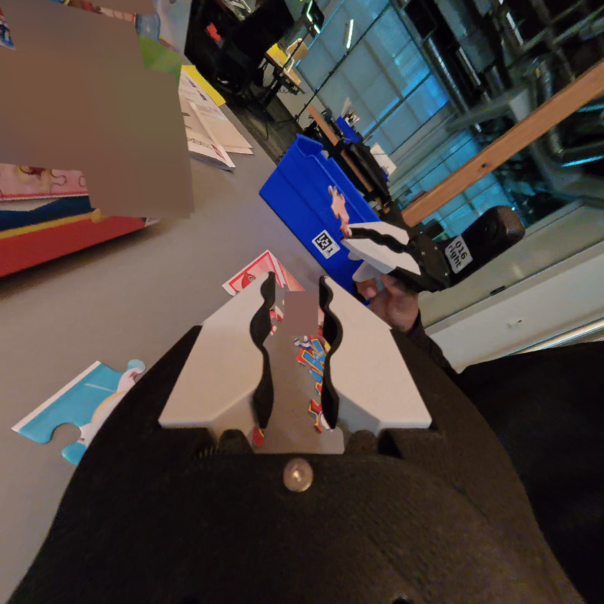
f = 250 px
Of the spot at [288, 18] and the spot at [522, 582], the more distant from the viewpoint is the spot at [288, 18].
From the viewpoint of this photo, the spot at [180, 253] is 0.21 m away.
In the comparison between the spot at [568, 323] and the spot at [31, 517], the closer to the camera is the spot at [31, 517].
